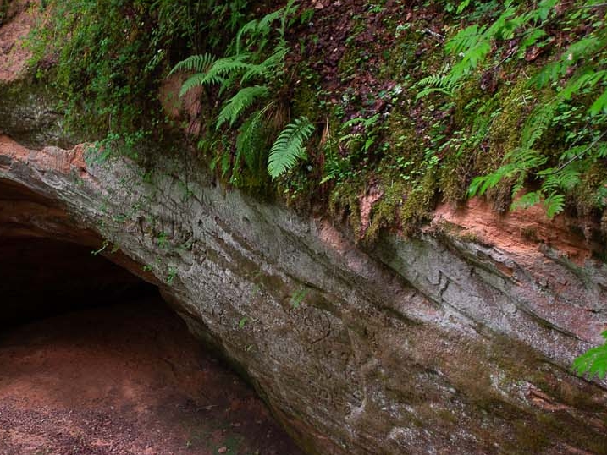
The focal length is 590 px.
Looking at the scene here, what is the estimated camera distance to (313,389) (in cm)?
513

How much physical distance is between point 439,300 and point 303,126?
4.73 ft

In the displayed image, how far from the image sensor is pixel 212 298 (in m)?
5.50

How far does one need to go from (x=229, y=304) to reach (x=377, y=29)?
2.58 m

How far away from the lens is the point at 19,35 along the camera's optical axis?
19.5 ft

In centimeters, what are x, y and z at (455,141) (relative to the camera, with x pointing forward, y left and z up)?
(374, -85, 49)

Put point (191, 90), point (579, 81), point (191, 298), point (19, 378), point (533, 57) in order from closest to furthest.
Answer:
point (579, 81)
point (533, 57)
point (191, 90)
point (191, 298)
point (19, 378)

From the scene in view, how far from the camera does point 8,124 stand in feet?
19.5

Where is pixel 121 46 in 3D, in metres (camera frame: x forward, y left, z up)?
(5.16, 1.63, 1.61)

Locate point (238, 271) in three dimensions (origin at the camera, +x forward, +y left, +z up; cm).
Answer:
(514, 59, -38)

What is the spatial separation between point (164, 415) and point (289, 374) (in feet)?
8.54

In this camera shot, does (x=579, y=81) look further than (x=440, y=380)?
No

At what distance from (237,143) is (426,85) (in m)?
1.28

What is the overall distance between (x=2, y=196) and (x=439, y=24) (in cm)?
550

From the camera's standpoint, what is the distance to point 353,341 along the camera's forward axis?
459 centimetres

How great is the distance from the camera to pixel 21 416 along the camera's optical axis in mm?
6862

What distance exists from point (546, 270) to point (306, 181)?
160 cm

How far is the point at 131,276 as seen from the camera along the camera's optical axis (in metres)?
9.51

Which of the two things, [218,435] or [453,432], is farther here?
[218,435]

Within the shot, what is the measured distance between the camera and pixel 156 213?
5.43 metres

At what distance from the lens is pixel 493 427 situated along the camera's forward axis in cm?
398

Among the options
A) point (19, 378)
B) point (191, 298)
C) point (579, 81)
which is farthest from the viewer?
point (19, 378)
